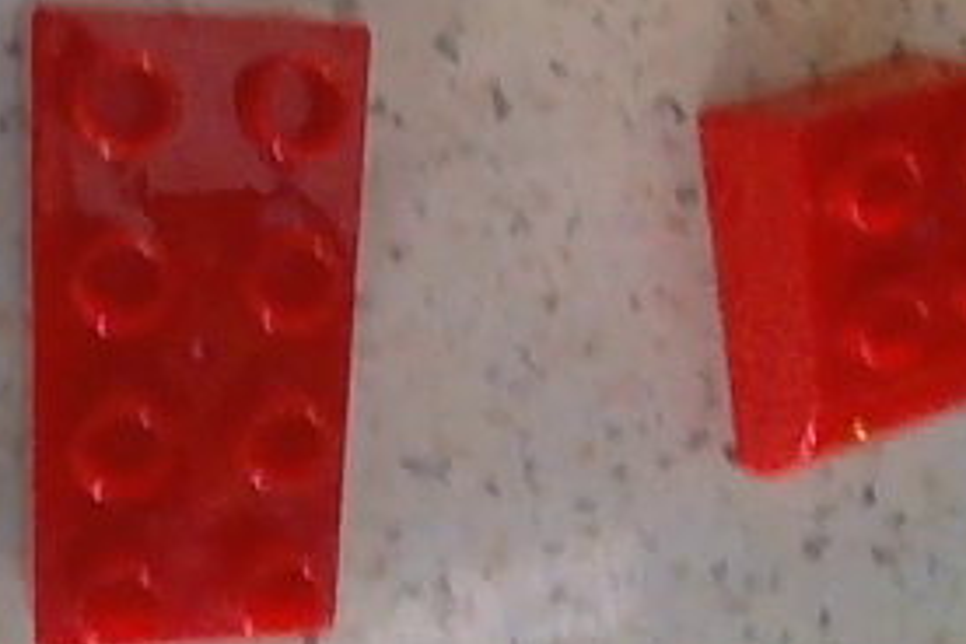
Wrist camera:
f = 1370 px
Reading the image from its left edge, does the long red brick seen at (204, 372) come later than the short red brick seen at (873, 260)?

no

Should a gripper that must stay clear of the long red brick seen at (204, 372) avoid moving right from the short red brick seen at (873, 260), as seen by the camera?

no

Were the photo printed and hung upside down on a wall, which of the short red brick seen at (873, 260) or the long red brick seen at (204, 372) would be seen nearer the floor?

the short red brick

